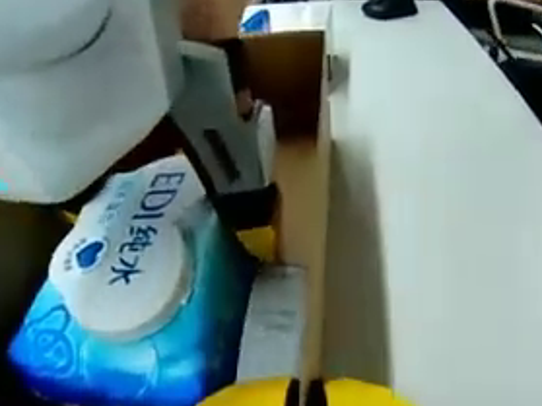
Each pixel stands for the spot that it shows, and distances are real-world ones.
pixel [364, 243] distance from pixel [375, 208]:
3.2 centimeters.
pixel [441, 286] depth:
20.9 centimeters.
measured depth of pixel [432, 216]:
25.0 centimeters.
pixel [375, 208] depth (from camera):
26.2 centimeters.
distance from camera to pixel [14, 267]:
17.5 centimeters.
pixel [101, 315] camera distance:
14.3 centimeters.
